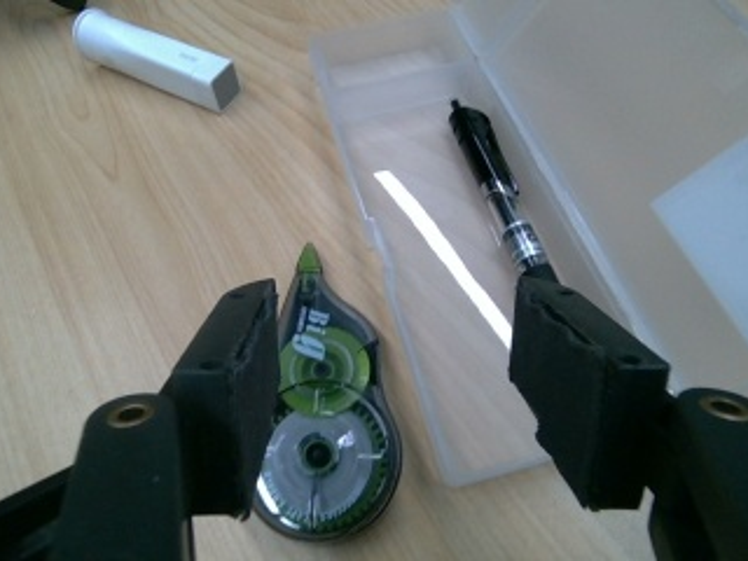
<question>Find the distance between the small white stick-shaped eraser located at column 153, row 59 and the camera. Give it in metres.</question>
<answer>About 0.24 metres.</answer>
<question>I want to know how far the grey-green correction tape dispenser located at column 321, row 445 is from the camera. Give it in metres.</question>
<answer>About 0.15 metres.</answer>
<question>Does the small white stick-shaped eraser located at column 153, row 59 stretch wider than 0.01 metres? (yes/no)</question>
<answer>Yes.</answer>
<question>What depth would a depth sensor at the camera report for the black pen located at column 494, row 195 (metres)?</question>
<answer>About 0.20 metres.</answer>
